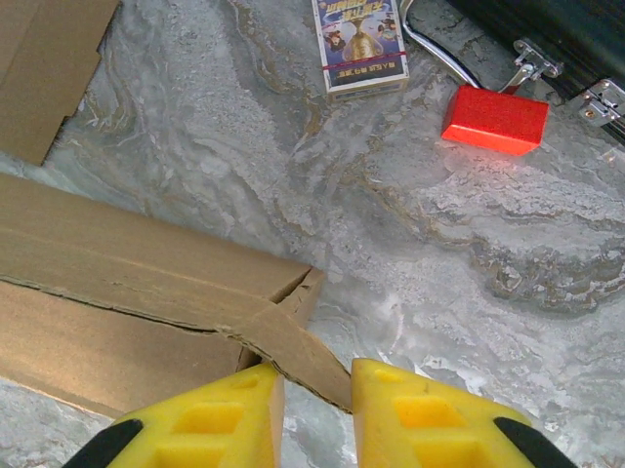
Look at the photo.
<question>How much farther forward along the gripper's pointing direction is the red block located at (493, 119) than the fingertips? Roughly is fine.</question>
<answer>0.19 m more.</answer>
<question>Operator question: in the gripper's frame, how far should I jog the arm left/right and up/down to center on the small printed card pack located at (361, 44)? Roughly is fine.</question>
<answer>It's 0.03 m to the right and 0.08 m up in the gripper's frame.</answer>
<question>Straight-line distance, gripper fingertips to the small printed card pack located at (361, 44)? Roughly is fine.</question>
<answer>Approximately 0.25 m.</answer>
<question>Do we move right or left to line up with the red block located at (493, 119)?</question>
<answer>That's right.</answer>
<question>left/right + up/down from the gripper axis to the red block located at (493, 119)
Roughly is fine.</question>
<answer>Aligning the claw with the red block located at (493, 119) in gripper coordinates takes 0.12 m to the right and 0.03 m up.</answer>
